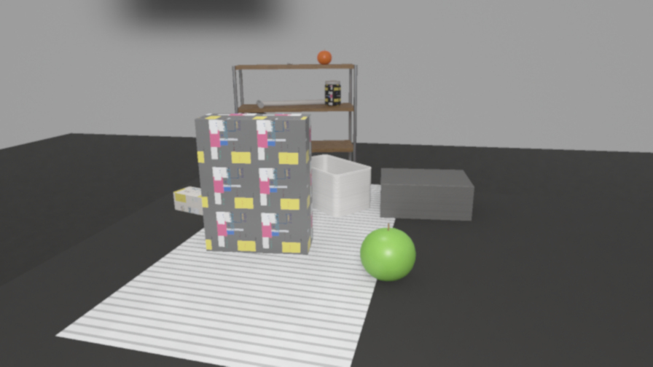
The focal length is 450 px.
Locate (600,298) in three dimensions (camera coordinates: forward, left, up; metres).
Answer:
(0.582, -0.357, -0.151)

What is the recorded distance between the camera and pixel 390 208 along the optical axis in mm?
864

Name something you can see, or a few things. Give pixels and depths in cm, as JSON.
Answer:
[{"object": "box", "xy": [425, 194], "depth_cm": 84.7}, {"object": "bin", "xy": [340, 187], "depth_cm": 86.1}]

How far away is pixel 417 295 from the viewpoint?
23.39 inches

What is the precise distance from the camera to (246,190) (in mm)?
693

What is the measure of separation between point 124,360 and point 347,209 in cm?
50.3

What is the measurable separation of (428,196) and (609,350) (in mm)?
414

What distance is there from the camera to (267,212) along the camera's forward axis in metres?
0.700

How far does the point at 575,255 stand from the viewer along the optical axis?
70.5 cm

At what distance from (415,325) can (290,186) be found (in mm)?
276

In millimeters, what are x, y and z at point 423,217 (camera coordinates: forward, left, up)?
(860, -188, -65)

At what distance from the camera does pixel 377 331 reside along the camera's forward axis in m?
0.517

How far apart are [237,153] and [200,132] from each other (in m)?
0.065

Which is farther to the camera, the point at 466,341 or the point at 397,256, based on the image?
the point at 397,256

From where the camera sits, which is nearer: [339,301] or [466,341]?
[466,341]

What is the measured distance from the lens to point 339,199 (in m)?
0.866

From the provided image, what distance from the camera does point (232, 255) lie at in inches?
28.15

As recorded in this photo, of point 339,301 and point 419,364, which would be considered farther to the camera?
point 339,301
